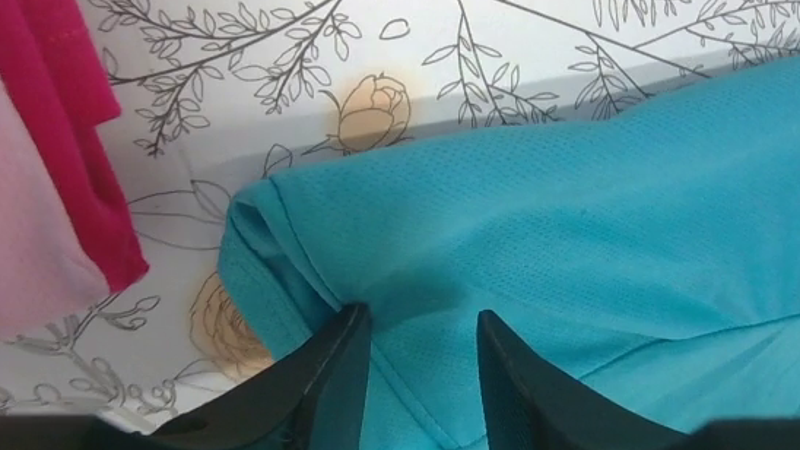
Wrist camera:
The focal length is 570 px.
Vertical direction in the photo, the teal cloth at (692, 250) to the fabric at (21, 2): up.
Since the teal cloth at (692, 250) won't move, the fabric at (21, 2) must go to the right in the image to meet it.
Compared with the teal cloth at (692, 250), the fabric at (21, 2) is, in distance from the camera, closer.
